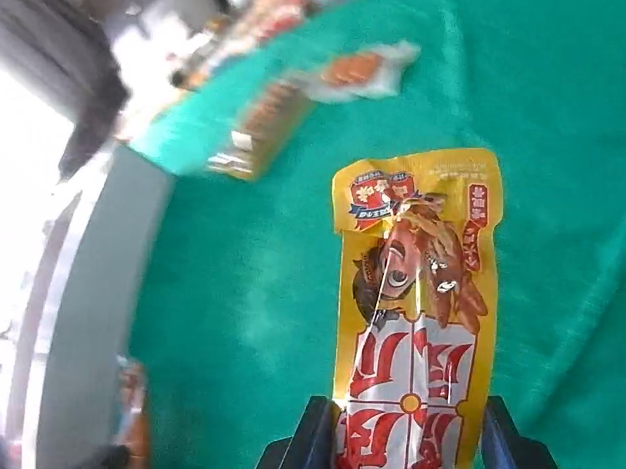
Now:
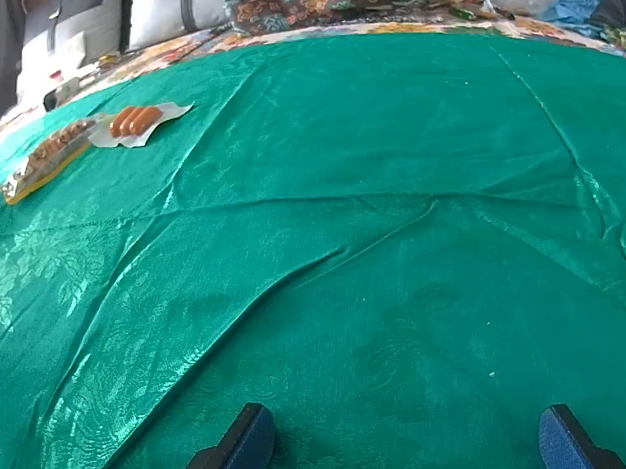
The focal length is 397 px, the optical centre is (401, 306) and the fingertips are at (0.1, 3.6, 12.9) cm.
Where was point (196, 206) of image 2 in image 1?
[516, 149]
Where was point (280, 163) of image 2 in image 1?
[566, 99]
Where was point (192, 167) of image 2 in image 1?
[479, 108]
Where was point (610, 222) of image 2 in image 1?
out of view
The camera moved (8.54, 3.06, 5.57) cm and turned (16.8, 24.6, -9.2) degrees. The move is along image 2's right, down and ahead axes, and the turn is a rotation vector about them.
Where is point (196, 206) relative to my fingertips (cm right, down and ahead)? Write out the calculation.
In image 1: (516, 149)
Lens distortion: too large to triangulate
Depth by eye: about 19.0 cm
Right of the camera: about -11.1 cm
Down from the camera: about -5.4 cm
From the fingertips = (right, down, depth) - fingertips = (-11.1, -5.4, 19.0) - (0.1, 3.6, 12.9) = (-11.2, -9.0, 6.1) cm
Would the fingertips close on that exact spot? no
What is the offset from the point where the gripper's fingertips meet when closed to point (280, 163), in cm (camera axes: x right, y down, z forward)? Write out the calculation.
In image 1: (566, 99)
Lens distortion: too large to triangulate
Depth by eye: about 21.1 cm
Right of the camera: about -7.0 cm
Down from the camera: about -8.2 cm
From the fingertips = (right, down, depth) - fingertips = (-7.0, -8.2, 21.1) - (0.1, 3.6, 12.9) = (-7.1, -11.8, 8.2) cm
Would the fingertips close on that exact spot? no
